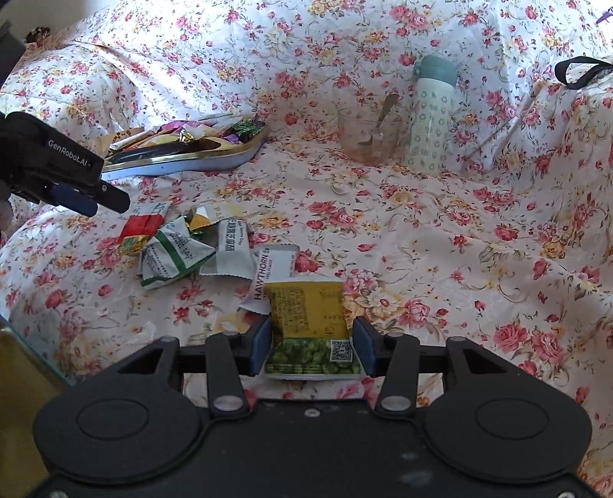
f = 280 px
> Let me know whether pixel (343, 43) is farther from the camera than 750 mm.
nope
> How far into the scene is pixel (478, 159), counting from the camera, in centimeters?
Approximately 38.8 cm.
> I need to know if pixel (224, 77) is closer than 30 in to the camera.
yep
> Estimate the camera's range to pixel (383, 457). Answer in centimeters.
The camera is 4.1 cm from pixel (383, 457).
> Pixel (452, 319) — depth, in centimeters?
Estimated at 18.0 cm.
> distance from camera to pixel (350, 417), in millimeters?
About 53 mm from the camera.
